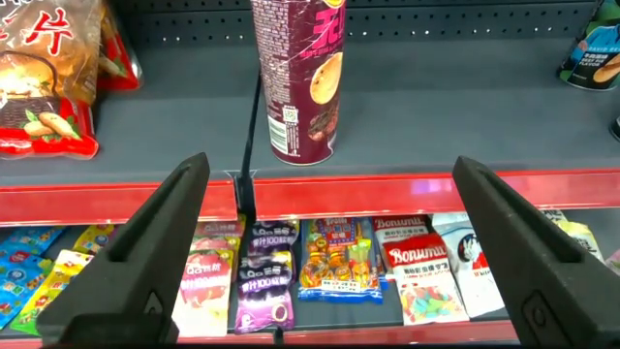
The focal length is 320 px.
Between the grey shelf at 437,126 and the maroon can at 294,87, the lens is nearest to the maroon can.
The vector from the point at 224,192 to the maroon can at 294,87 has a length of 4.5 inches.
The real-world distance between the grey shelf at 437,126 and the point at 259,257 is approximately 17.8 inches.
Looking through the camera, the point at 224,192 is about 11.3 inches away.
Of the two, the point at 444,27 and the point at 185,90, the one nearest the camera is the point at 185,90.
